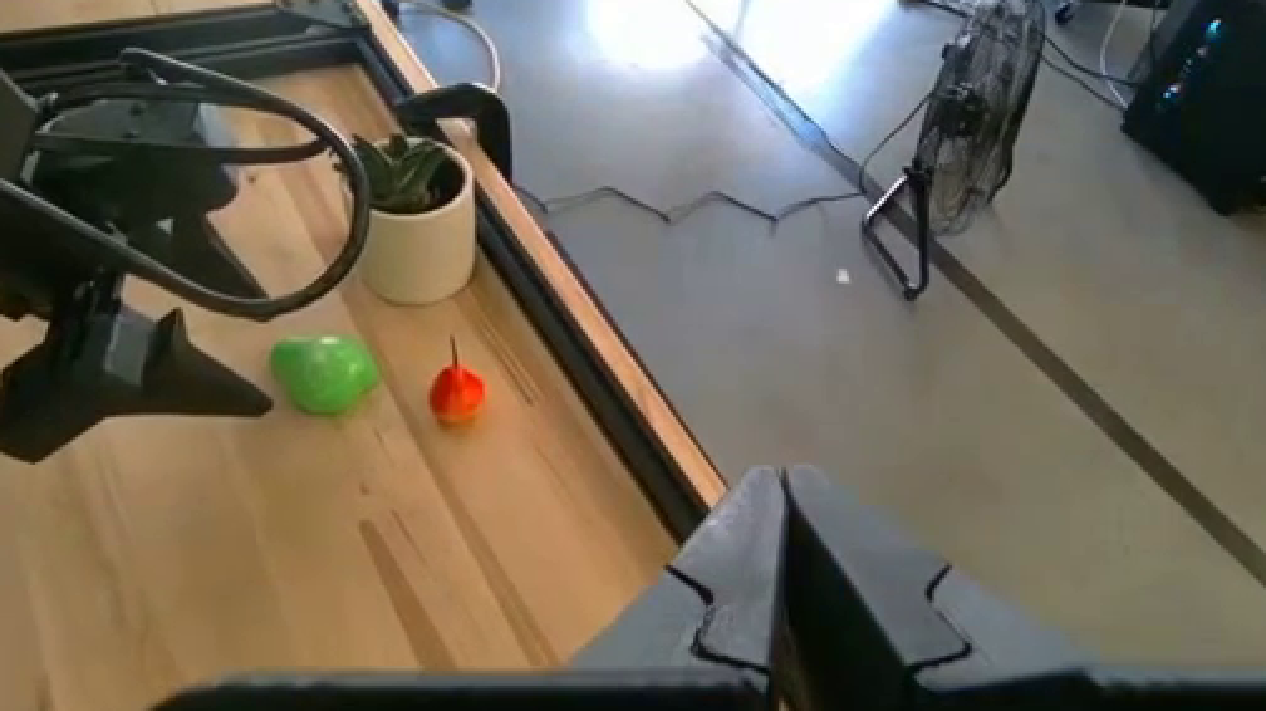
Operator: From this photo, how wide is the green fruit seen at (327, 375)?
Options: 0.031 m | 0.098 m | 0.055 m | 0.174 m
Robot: 0.055 m
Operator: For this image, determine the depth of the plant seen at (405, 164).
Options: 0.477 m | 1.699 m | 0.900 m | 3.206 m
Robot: 0.477 m
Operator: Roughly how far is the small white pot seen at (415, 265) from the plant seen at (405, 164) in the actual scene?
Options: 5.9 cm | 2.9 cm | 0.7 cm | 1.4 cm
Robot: 5.9 cm
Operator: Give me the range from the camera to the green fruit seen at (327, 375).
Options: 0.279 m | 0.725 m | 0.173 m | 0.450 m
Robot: 0.450 m
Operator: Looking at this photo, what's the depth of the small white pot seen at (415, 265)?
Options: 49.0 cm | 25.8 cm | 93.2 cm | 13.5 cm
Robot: 49.0 cm
